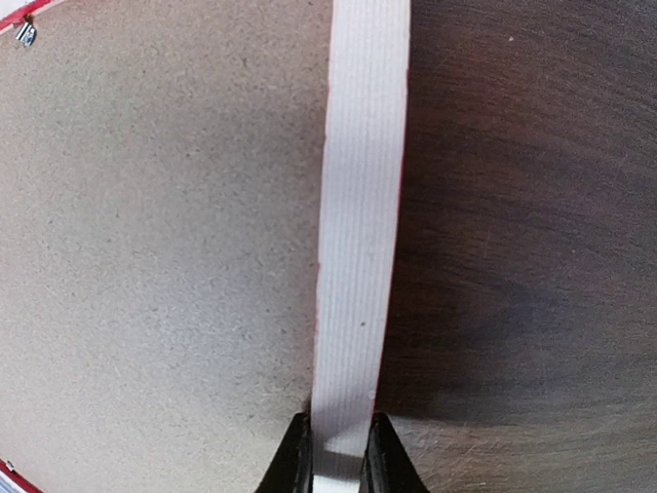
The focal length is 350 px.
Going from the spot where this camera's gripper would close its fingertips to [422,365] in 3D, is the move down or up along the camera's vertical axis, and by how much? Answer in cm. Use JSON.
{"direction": "up", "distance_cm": 2.0}

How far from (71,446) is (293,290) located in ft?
0.554

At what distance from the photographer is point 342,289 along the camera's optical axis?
7.4cm

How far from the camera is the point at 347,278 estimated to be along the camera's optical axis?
0.243 ft

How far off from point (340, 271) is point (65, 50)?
12.7cm

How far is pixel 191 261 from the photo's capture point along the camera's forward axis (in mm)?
95

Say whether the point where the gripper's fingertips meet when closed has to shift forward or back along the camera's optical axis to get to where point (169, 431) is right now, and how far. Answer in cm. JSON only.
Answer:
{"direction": "forward", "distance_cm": 2.0}

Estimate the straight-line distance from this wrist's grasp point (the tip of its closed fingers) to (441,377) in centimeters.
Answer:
3.4

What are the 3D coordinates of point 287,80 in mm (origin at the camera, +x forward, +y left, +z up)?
(81, 12, 42)

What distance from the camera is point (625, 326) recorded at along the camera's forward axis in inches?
3.24

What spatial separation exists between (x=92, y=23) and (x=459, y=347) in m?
0.160

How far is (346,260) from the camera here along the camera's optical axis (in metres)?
0.073

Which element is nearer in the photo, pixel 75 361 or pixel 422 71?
pixel 422 71

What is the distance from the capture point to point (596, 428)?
0.091 m

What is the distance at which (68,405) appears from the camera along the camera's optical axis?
121 mm

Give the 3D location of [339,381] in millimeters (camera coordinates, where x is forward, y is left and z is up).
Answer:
(78, -1, -32)

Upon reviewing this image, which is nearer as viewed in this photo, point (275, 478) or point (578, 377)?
point (275, 478)

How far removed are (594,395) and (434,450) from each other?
0.196ft

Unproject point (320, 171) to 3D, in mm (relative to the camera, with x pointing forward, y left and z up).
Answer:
(85, 3, 18)

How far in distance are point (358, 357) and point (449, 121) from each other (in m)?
0.061

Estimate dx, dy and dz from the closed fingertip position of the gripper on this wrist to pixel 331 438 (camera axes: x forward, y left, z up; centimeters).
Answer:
(-1.0, 0.2, 0.4)

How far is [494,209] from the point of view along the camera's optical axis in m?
0.082

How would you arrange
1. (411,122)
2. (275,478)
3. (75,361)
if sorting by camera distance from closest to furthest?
1. (275,478)
2. (411,122)
3. (75,361)

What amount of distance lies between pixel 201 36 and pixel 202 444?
138 mm

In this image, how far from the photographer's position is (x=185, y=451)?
0.114m

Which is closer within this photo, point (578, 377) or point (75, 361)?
point (578, 377)

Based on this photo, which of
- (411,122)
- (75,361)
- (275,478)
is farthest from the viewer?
(75,361)
